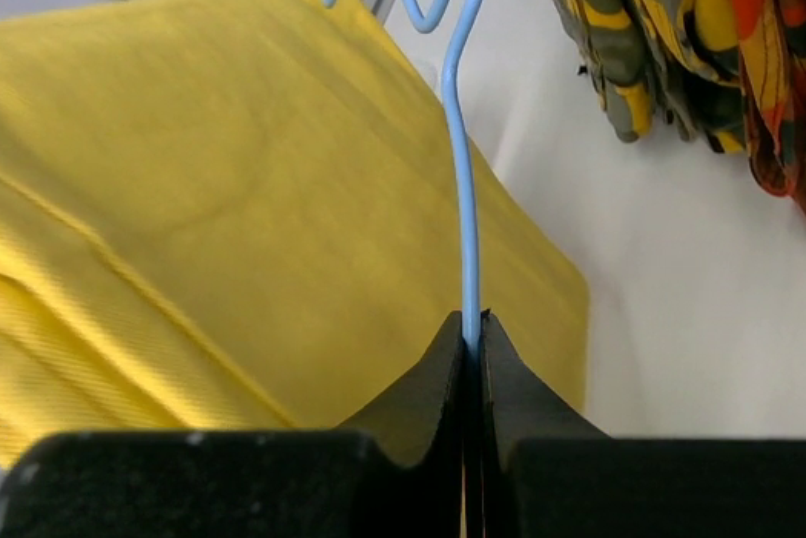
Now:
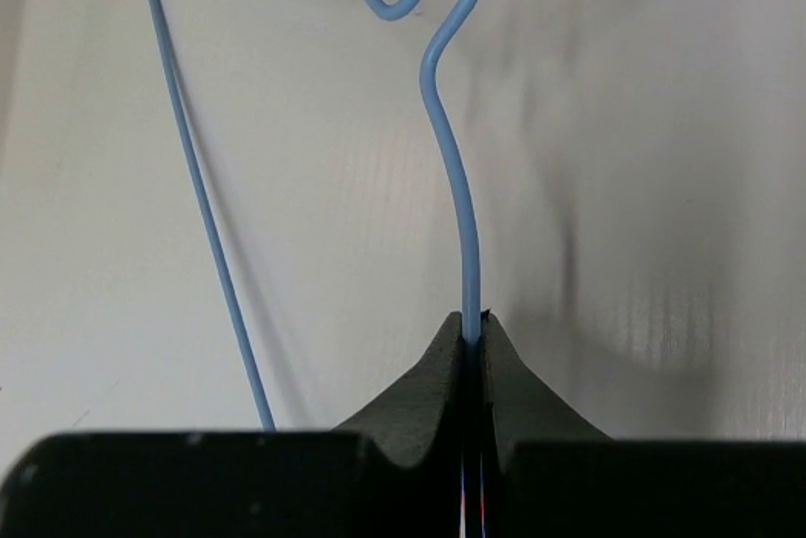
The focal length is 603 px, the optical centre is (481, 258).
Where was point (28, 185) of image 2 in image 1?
hidden
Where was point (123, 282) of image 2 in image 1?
hidden
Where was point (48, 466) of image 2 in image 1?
on the gripper
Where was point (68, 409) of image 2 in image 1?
out of view
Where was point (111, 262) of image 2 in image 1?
hidden
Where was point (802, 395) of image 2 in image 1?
out of view
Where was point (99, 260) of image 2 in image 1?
hidden
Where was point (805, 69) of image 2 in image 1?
out of view
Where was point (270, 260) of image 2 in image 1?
hidden
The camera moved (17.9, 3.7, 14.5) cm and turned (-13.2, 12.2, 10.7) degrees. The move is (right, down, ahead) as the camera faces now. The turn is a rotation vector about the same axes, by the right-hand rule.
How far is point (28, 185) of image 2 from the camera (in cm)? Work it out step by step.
Match in image 1: hidden, so can't triangulate
Depth by eye: about 28.5 cm
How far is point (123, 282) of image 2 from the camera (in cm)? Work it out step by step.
Match in image 1: hidden, so can't triangulate
Depth by eye: about 24.6 cm
